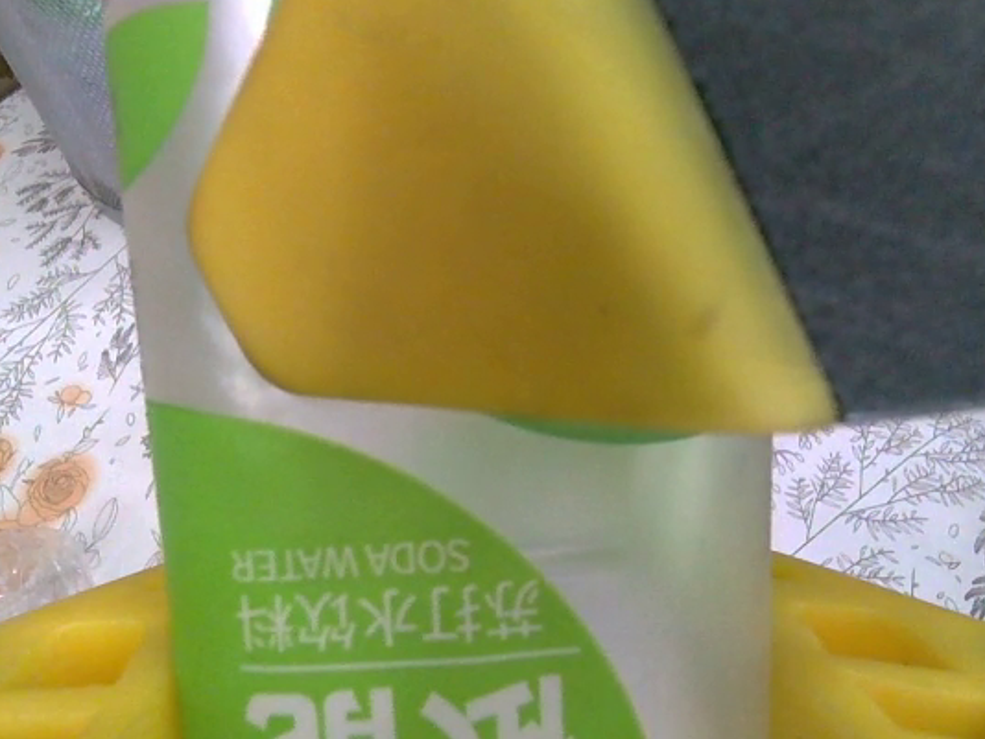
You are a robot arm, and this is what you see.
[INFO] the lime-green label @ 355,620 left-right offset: Left 0.4 inches
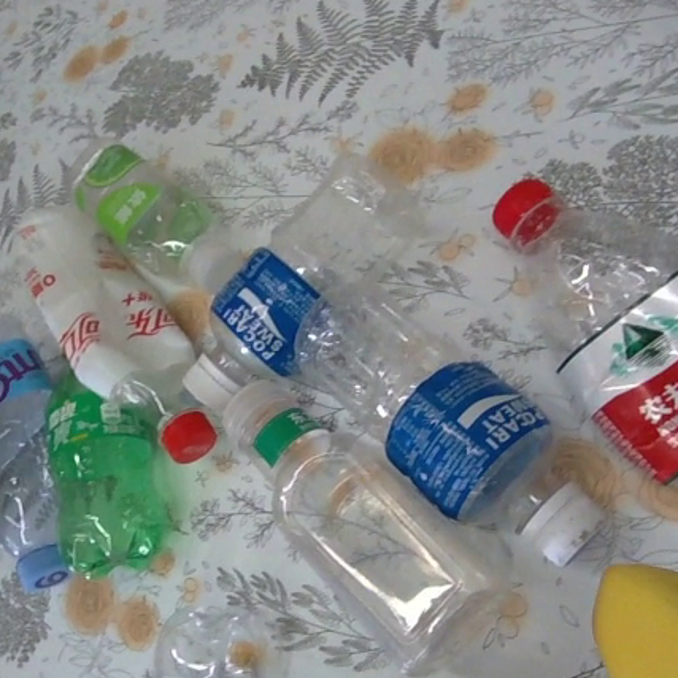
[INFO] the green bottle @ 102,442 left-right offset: Left 4.0 inches
